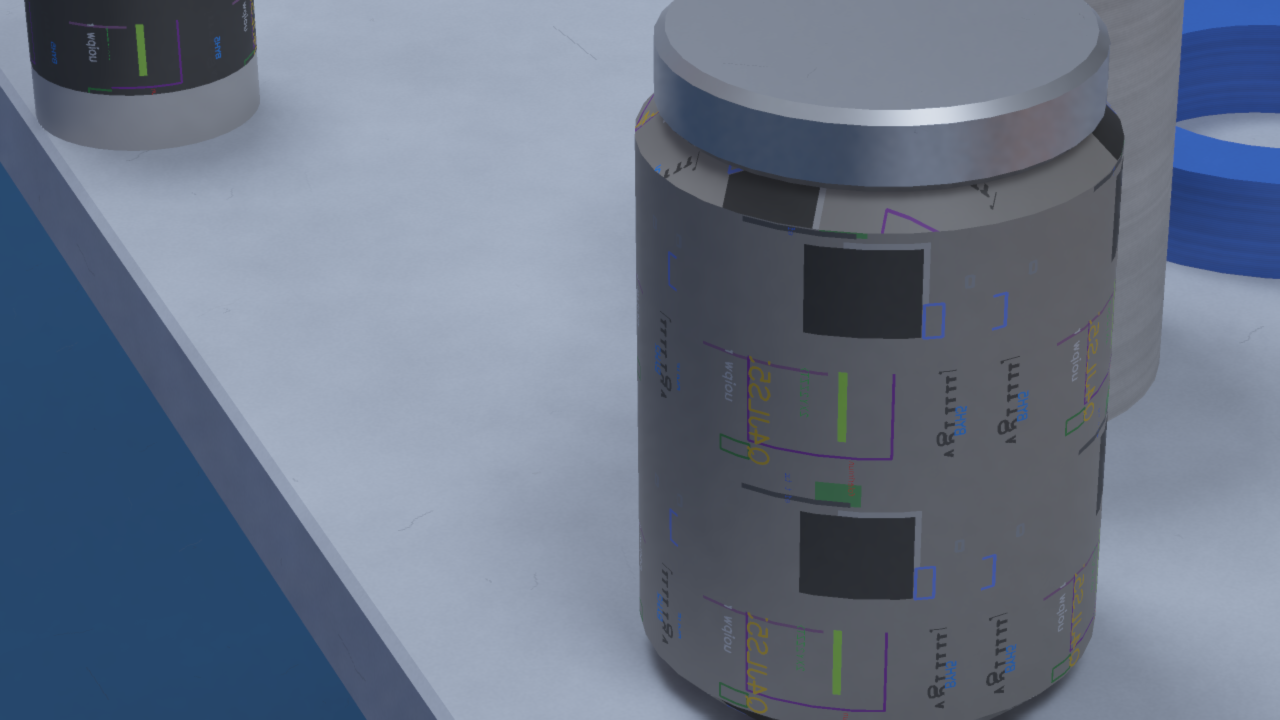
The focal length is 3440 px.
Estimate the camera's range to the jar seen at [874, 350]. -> 583mm
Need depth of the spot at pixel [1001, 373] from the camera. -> 590mm
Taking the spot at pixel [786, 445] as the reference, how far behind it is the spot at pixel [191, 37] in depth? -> 257mm
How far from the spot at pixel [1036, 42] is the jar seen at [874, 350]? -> 61mm
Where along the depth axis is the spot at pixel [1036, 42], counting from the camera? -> 593mm
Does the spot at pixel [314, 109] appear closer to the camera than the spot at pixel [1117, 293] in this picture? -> no
